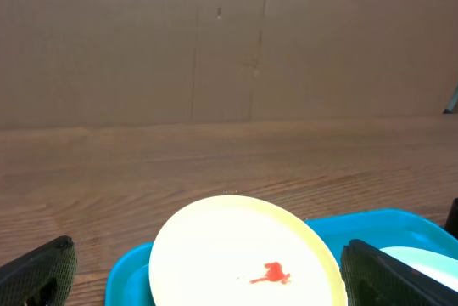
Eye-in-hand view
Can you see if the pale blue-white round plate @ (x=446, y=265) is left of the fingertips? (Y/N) N
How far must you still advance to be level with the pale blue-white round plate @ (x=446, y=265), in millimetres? 146 millimetres
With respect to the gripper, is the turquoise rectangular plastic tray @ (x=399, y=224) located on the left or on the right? Right
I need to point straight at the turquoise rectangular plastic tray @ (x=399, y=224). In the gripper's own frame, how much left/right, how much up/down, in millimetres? Right: 262 millimetres and down: 180 millimetres
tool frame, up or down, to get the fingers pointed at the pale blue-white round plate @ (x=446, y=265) Down
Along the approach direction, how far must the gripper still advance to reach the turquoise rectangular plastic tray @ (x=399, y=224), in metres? 0.225 metres
